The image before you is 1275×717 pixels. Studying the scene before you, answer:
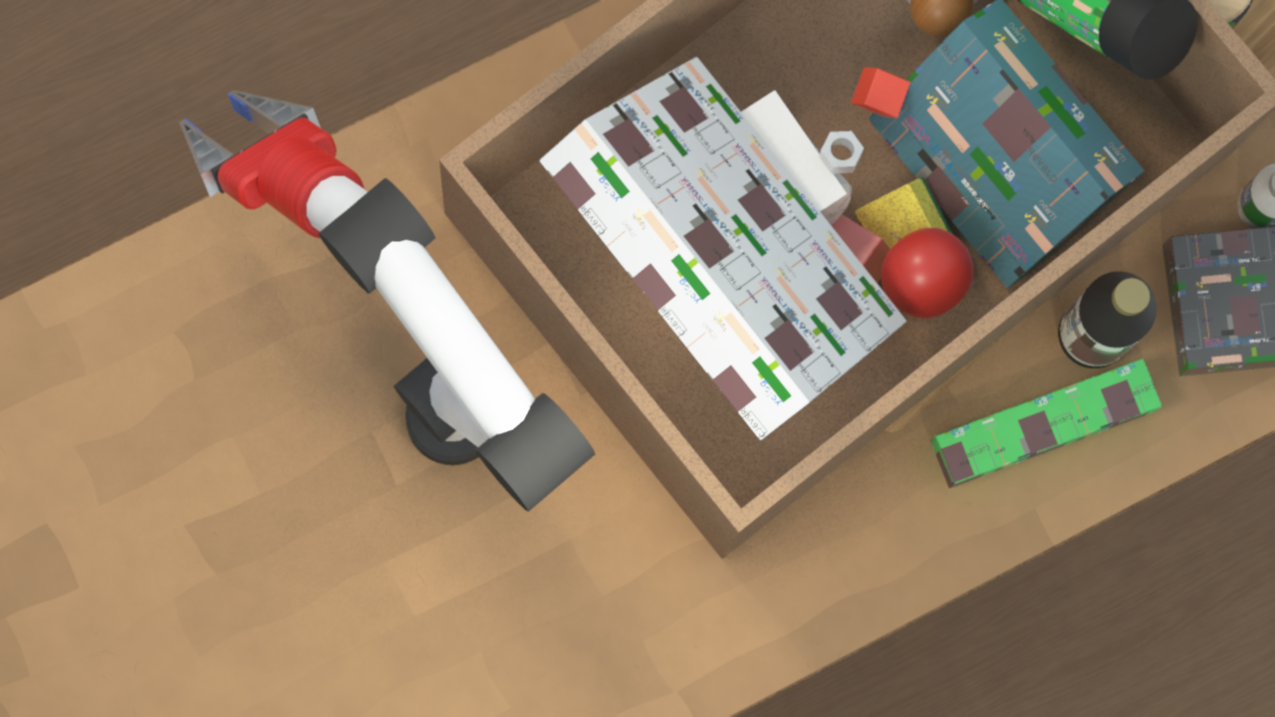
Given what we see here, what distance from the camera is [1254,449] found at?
358.8 cm

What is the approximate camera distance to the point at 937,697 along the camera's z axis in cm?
353.2

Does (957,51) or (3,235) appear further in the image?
(3,235)

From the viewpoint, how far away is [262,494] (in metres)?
2.930

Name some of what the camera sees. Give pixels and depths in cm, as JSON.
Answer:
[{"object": "box", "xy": [723, 243], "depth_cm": 268.9}, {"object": "block", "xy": [881, 92], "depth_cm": 290.7}]

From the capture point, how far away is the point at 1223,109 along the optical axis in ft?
9.543

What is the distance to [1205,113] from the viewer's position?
9.696 ft

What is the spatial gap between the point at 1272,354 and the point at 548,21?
102.9 centimetres

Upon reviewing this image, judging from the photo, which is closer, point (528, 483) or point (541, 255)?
point (528, 483)

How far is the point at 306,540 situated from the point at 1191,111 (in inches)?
34.91

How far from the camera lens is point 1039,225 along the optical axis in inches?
113.80

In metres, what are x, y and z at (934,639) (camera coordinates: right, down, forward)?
(0.320, 0.303, 3.542)

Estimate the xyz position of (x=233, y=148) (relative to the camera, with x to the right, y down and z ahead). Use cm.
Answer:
(-44.1, -22.9, 360.0)

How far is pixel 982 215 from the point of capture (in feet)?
9.609

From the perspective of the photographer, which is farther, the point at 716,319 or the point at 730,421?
the point at 730,421

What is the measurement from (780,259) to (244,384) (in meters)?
0.525

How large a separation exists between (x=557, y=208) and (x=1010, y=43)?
0.435 metres

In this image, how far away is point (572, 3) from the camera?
364.1 cm
